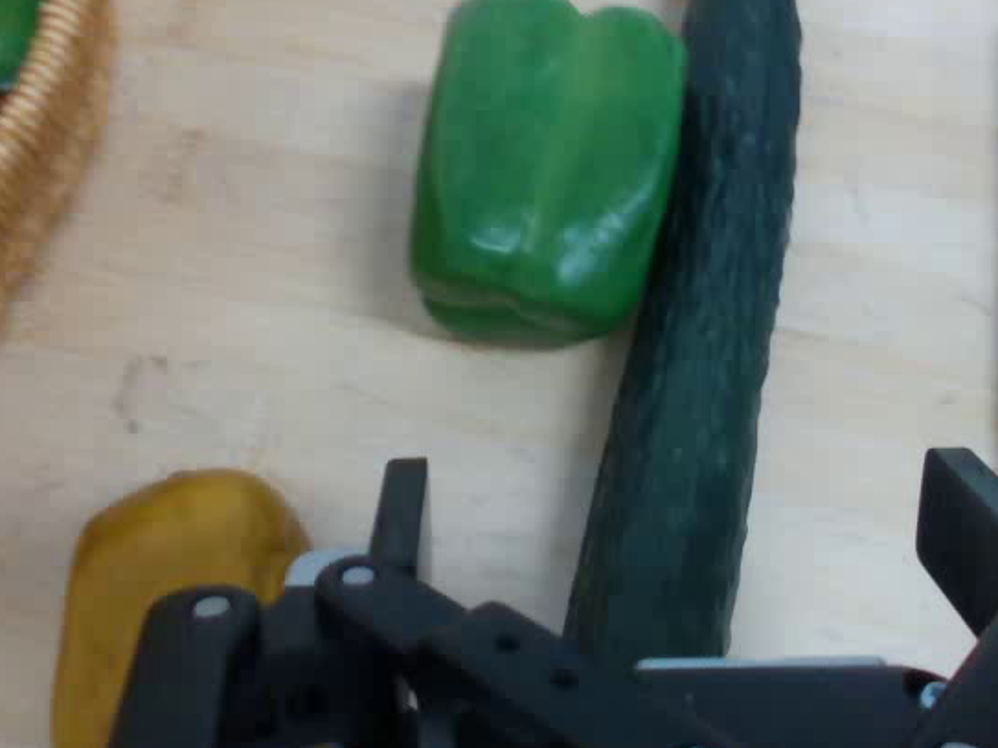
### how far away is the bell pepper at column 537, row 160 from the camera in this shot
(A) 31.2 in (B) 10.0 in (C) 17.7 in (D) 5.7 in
(B)

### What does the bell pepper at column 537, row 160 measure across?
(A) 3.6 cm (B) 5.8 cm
(B)

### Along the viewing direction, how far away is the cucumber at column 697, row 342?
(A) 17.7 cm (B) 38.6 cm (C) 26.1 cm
(C)

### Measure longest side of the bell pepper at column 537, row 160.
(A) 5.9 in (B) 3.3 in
(B)

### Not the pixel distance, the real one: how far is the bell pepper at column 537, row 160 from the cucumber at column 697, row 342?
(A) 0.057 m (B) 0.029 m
(A)

